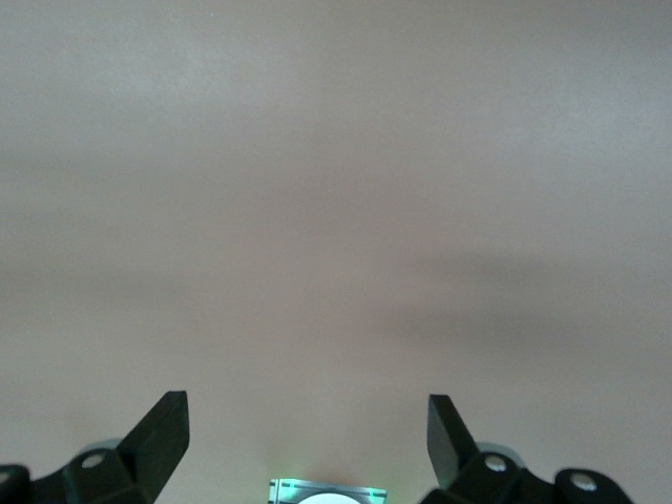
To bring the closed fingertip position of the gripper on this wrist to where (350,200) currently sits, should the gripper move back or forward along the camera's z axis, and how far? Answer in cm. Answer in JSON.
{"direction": "forward", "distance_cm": 38.5}

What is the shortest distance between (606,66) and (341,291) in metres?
0.445

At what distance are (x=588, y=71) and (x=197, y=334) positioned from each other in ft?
2.084

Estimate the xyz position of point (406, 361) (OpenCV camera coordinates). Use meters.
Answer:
(0.102, 0.163, 0.610)

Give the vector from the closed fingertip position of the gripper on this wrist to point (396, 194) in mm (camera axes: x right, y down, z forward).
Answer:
(88, -139, 383)

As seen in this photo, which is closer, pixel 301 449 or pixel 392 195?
pixel 392 195

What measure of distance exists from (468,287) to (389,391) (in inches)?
7.92

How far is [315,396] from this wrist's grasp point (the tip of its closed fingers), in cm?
49.2

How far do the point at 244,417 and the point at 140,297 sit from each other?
0.245 metres

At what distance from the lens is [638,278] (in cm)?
57.3

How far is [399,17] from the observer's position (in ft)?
1.609

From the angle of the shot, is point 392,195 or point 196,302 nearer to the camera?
point 392,195

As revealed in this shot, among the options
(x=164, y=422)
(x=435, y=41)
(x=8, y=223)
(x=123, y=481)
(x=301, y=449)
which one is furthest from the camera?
(x=301, y=449)

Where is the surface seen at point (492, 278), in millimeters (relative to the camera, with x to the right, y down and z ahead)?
(219, 36, 576)

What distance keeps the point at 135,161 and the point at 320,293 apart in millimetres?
307

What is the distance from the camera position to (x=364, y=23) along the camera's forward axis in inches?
19.40

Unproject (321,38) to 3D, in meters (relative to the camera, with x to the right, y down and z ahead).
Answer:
(-0.021, -0.265, 0.498)

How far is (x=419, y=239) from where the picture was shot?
1.844ft

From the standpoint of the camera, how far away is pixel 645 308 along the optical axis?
585 mm

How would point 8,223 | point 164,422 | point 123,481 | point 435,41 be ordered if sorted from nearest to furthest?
point 123,481 < point 164,422 < point 435,41 < point 8,223

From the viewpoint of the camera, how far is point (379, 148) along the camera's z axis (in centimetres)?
53.1

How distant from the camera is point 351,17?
491mm

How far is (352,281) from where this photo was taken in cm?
57.9

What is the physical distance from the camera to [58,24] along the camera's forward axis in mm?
496

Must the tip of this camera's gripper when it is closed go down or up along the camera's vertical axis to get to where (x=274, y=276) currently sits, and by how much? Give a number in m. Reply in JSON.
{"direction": "up", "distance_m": 0.027}

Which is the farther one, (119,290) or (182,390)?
(182,390)

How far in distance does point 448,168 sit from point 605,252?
0.255 metres
